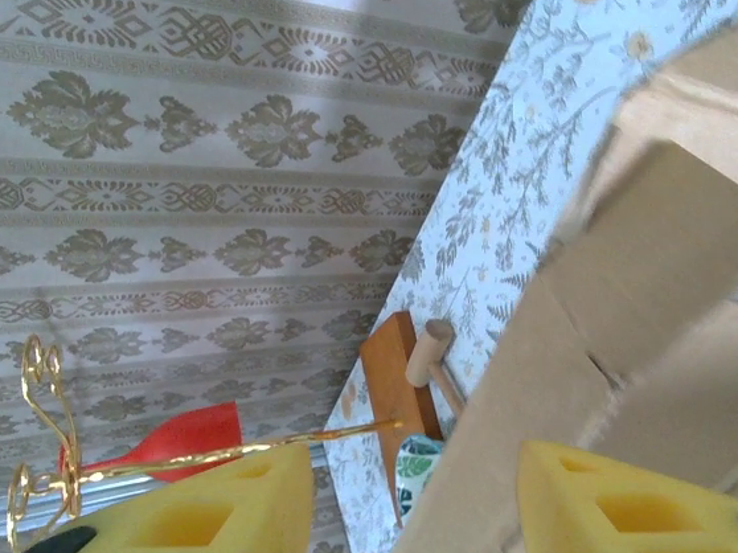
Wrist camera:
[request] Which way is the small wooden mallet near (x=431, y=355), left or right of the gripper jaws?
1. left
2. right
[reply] 2
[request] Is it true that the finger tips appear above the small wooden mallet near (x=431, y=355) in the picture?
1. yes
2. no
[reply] 2
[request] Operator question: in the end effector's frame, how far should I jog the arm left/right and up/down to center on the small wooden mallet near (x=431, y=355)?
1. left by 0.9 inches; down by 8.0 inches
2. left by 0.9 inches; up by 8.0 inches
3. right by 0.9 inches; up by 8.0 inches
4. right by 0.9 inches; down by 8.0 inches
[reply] 4
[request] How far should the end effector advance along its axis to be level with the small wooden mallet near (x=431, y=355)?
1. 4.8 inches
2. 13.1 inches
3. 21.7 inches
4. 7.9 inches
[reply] 2
